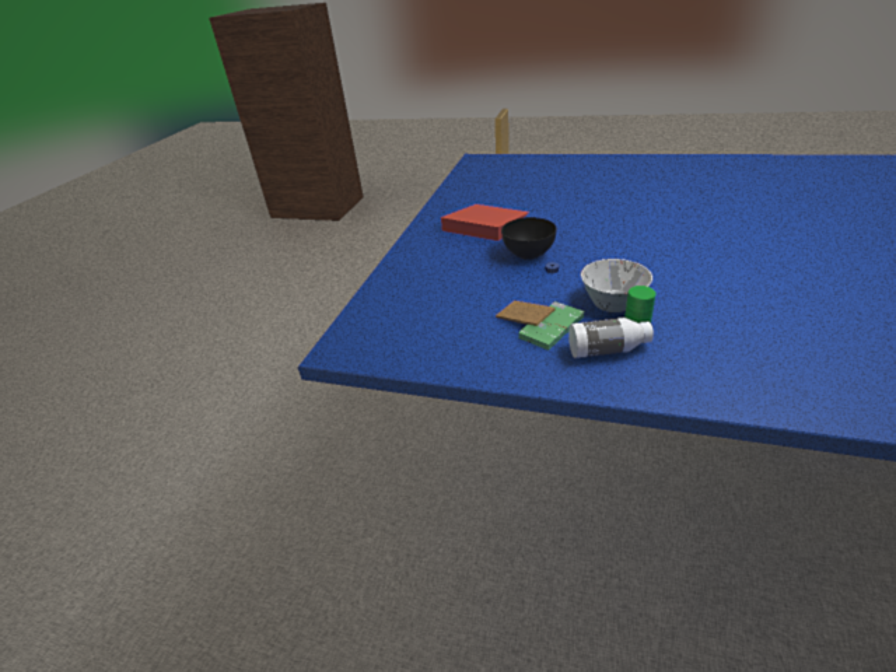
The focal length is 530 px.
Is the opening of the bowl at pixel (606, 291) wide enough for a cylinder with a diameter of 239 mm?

No

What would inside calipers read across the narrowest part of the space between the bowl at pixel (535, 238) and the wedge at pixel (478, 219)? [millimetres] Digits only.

39

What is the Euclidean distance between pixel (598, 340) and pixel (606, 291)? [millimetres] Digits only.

193

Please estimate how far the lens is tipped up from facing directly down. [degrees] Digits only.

54

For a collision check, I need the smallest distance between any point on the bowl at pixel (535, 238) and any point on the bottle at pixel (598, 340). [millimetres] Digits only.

247

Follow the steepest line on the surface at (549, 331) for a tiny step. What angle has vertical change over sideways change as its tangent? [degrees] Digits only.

1

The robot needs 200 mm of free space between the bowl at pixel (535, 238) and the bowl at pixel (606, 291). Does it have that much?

No

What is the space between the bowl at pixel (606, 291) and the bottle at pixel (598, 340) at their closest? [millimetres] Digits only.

53

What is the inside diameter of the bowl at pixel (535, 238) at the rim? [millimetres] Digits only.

103

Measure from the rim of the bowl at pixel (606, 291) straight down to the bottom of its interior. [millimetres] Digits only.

48

